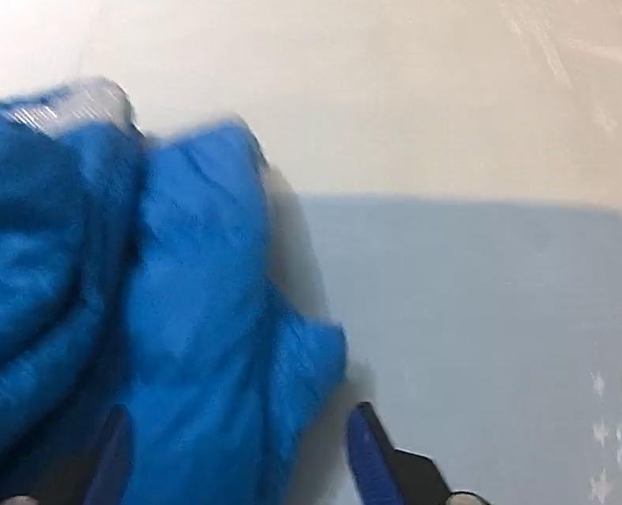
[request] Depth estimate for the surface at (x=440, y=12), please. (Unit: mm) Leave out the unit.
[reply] 362
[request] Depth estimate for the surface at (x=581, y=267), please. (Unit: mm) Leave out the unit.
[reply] 260
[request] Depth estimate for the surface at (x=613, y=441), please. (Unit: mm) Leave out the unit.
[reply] 215
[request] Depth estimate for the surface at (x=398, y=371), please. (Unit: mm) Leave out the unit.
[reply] 236
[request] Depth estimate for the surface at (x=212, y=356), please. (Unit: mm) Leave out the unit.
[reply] 179
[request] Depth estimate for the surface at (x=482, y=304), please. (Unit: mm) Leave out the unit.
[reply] 251
